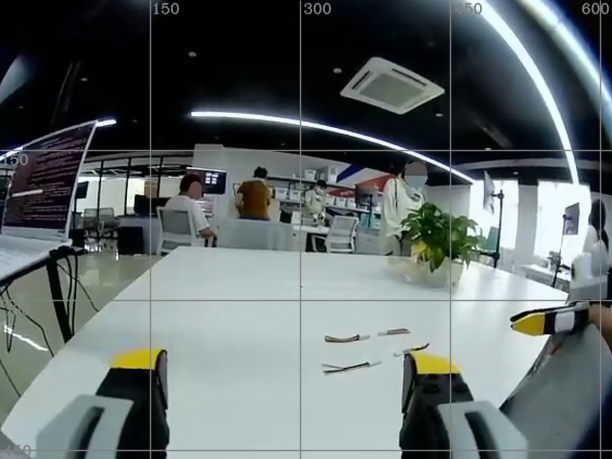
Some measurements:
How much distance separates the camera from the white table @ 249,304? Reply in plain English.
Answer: Approximately 513mm.
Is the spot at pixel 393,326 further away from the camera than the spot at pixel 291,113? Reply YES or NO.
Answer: NO
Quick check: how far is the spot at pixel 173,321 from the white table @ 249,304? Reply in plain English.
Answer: Somewhere around 192mm.
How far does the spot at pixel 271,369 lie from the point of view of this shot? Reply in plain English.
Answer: About 284mm from the camera.
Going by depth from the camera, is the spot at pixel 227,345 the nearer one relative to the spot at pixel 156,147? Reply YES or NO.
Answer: YES
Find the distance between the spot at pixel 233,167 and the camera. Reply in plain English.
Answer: Approximately 5290mm.
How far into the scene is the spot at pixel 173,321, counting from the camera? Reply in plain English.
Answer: Roughly 366mm from the viewpoint.
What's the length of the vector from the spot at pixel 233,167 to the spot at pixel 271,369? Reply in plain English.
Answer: About 5562mm, straight-line.
